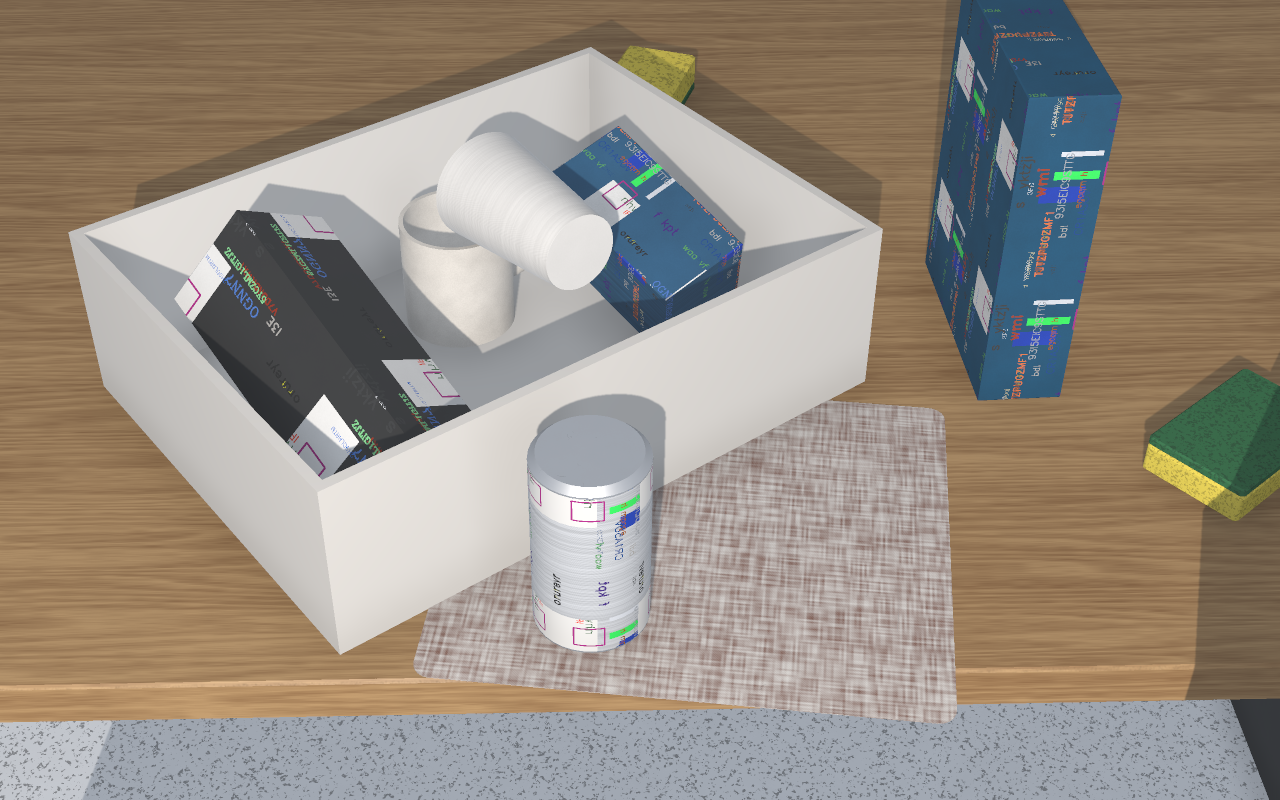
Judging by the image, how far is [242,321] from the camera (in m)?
1.009

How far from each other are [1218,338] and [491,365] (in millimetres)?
497

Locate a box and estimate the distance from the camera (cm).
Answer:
[1019,191], 104.1 cm

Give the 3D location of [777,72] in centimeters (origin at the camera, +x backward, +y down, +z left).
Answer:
(-148.7, -27.9, -11.7)

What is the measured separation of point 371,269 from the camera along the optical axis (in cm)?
123.0

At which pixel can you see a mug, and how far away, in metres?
(452, 281), 1.142 metres

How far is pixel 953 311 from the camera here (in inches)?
46.93

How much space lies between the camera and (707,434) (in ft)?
3.528

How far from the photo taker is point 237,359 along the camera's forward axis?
1012 millimetres

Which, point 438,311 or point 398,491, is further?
point 438,311

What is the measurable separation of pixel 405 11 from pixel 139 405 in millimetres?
600

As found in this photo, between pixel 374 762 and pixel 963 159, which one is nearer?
pixel 963 159

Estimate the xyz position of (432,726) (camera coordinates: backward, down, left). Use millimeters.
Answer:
(-1904, 356, 226)

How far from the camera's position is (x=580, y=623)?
3.102 feet

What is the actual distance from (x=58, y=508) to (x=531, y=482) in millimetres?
328

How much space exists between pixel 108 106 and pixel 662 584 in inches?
27.80

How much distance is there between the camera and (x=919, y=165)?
1.371 m

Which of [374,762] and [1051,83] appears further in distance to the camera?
[374,762]

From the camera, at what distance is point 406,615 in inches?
38.62
